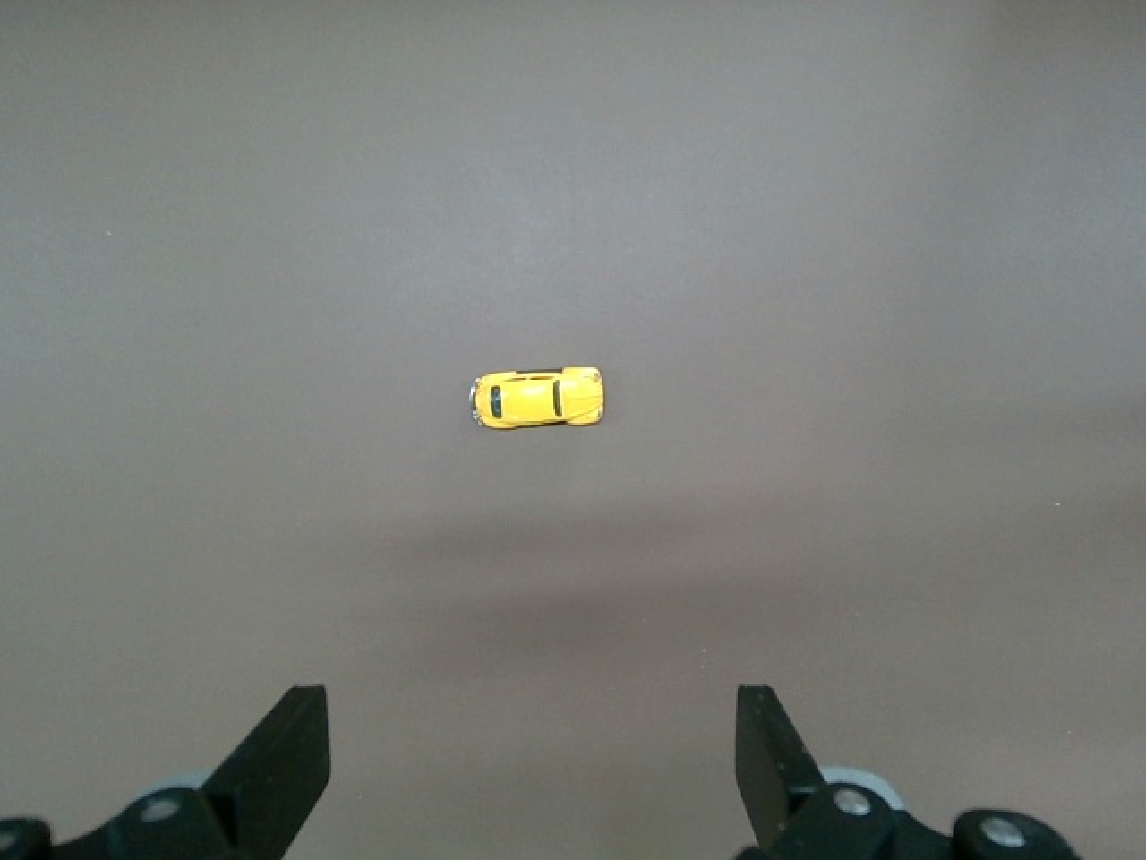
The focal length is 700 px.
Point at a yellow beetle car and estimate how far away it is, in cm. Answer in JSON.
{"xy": [566, 395], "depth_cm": 56.7}
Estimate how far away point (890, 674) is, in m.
0.633
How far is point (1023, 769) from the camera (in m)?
0.648
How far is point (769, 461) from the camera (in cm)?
60.3
